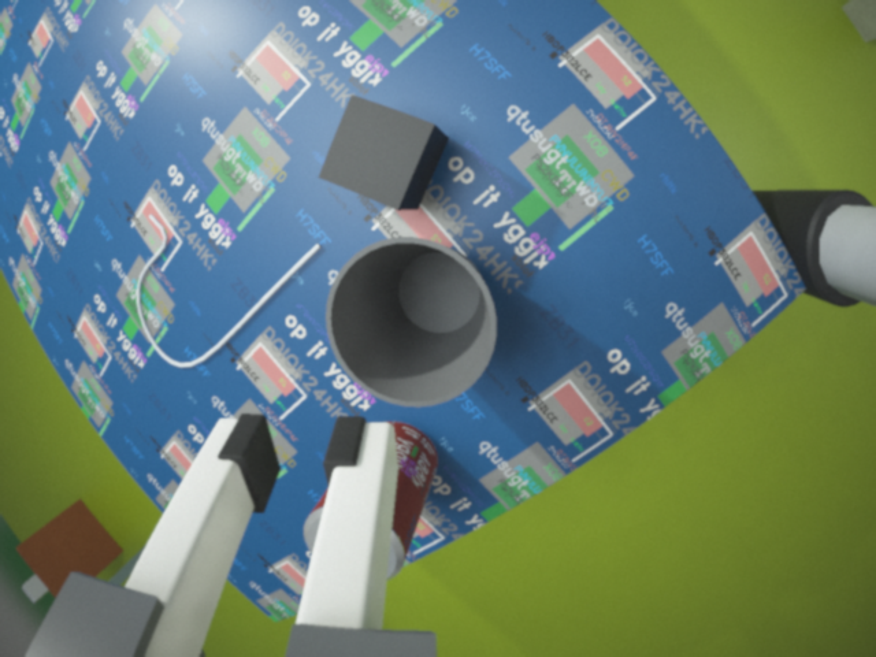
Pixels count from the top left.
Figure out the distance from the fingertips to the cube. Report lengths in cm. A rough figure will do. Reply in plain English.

Around 19 cm to the cube.

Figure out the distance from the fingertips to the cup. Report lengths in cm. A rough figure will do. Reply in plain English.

Around 22 cm to the cup.

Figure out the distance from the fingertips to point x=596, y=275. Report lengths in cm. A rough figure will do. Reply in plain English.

Around 25 cm to point x=596, y=275.

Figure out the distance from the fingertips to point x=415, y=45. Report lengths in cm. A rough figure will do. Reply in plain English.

Around 29 cm to point x=415, y=45.

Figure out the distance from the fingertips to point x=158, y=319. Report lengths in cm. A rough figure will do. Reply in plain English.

Around 36 cm to point x=158, y=319.

